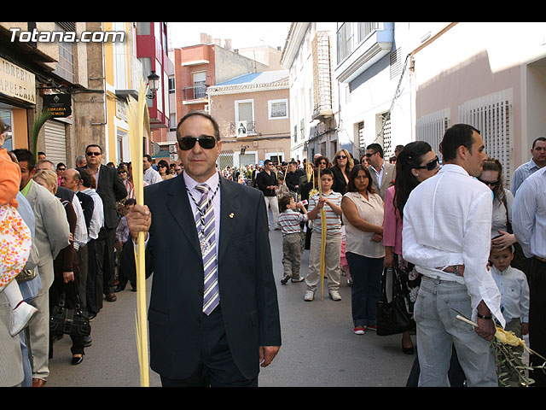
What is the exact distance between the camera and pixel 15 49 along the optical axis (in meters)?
10.4

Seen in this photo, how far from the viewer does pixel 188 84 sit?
48531mm

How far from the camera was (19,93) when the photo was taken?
1045 centimetres

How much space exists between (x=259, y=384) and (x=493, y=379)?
86.1 inches

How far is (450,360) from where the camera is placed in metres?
3.68

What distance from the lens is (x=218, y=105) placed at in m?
44.4

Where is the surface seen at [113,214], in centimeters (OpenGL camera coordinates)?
(-240, -15, -781)

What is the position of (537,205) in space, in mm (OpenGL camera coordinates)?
(1995, -3, -3893)

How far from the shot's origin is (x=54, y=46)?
37.8ft

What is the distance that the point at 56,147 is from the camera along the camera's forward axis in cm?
1362

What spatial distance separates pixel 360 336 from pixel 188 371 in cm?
374

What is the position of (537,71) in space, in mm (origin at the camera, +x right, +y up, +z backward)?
(3949, 1997, -7730)

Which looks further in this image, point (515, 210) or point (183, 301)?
point (515, 210)

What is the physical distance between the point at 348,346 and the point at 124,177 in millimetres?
6914

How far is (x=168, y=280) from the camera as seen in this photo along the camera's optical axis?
8.63ft

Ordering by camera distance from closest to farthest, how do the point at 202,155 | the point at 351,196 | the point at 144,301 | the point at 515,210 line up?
the point at 144,301, the point at 202,155, the point at 515,210, the point at 351,196

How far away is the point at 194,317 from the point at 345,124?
18.8m

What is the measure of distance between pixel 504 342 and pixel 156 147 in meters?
29.6

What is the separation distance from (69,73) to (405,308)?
12.1 metres

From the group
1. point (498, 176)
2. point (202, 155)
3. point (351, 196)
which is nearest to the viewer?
point (202, 155)

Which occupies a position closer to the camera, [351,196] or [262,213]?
[262,213]

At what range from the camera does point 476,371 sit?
10.1 feet

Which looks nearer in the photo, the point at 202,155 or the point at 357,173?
the point at 202,155
